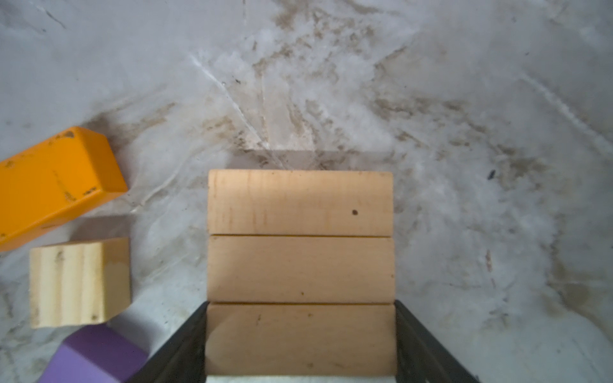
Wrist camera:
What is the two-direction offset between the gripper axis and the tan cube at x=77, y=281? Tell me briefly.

The offset is 88 mm to the left and 18 mm up.

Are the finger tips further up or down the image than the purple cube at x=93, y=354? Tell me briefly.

In the image, the finger tips appear further up.

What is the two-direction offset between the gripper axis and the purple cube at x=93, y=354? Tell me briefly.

The offset is 82 mm to the left and 6 mm down.

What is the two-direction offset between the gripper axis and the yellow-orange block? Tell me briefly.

The offset is 98 mm to the left and 51 mm up.

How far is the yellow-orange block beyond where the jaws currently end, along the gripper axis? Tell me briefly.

Roughly 18 mm.

